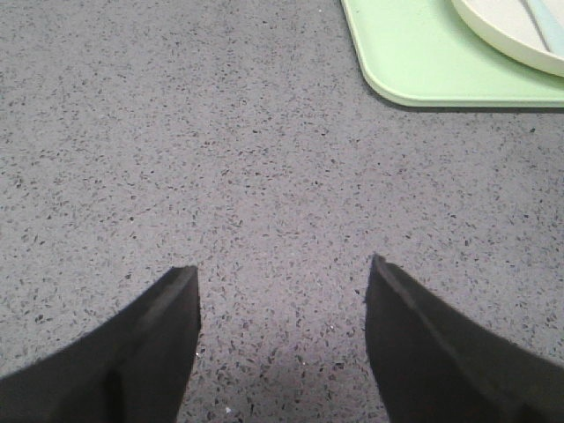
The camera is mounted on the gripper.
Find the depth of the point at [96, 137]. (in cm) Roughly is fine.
26 cm, roughly.
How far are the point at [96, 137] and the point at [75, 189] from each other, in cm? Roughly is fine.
Close to 4 cm.
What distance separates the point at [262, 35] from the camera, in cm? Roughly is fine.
Looks like 33 cm.
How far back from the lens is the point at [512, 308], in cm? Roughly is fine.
Its depth is about 22 cm.
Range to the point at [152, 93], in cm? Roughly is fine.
Its depth is about 29 cm.
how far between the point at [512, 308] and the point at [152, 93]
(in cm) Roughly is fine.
About 25 cm apart.
